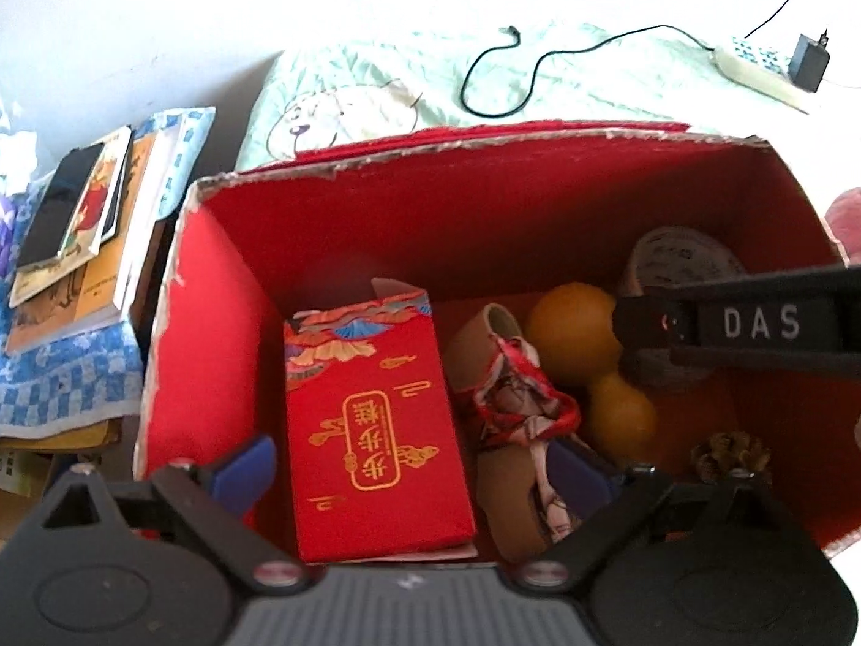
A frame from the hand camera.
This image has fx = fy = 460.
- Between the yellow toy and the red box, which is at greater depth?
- the yellow toy
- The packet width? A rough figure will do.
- ~7 centimeters
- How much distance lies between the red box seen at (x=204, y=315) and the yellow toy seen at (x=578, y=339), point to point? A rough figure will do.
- ~16 centimeters
